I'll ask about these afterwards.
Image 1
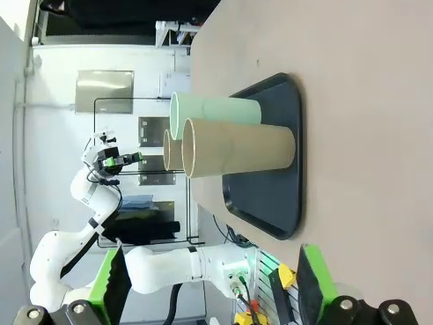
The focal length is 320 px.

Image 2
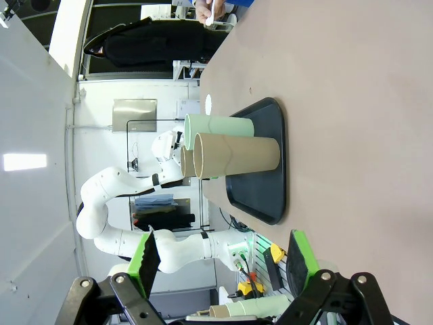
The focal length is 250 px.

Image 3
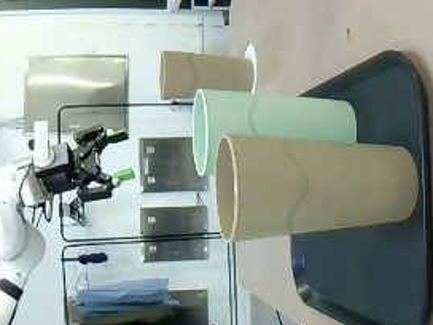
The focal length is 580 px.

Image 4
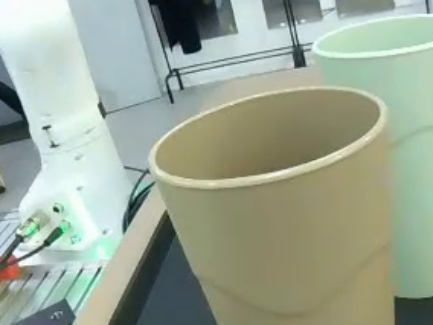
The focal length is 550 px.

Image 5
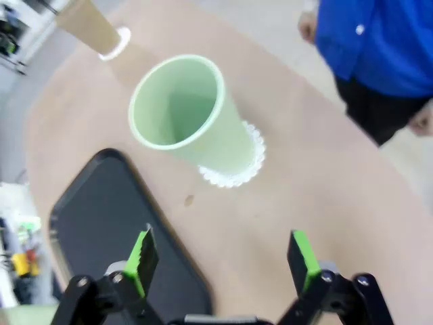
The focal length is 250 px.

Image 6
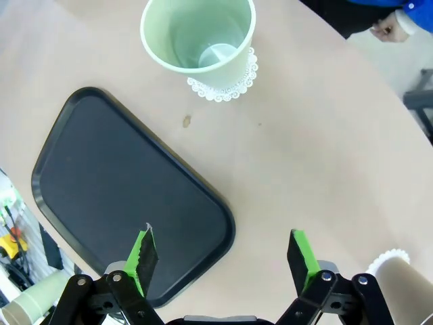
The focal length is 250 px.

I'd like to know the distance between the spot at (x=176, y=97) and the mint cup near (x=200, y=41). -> 0.08 m.
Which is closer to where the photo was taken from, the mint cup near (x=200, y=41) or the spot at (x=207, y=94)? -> The mint cup near (x=200, y=41).
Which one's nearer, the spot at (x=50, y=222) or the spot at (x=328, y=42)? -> The spot at (x=328, y=42).
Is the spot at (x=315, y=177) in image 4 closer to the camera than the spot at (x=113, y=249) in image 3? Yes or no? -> Yes.
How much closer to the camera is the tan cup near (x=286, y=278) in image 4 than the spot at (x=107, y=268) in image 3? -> 3.97 m.
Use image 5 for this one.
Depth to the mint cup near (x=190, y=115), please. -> 0.28 m.
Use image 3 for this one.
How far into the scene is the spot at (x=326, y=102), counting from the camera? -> 0.58 m.
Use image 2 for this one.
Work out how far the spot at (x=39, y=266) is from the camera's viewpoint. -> 2.23 m.
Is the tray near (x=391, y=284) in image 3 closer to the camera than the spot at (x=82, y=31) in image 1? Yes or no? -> Yes.
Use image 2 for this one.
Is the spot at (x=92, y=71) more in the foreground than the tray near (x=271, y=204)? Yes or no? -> No.
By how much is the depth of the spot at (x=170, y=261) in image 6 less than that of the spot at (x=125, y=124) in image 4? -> 3.46 m.
